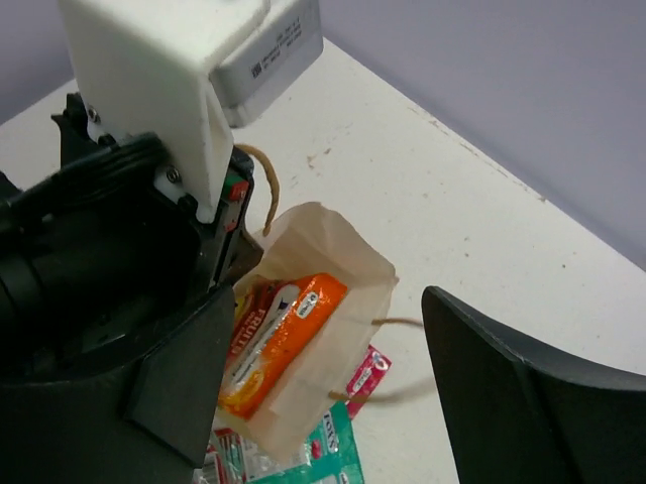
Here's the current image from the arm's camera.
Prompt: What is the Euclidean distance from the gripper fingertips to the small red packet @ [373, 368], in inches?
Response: The fingertips are 13.8 in from the small red packet @ [373, 368].

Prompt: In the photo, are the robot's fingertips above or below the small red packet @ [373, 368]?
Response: The robot's fingertips appear above the small red packet @ [373, 368] in the photo.

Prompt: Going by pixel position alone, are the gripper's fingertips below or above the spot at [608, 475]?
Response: In the photo, the gripper's fingertips are above the spot at [608, 475].

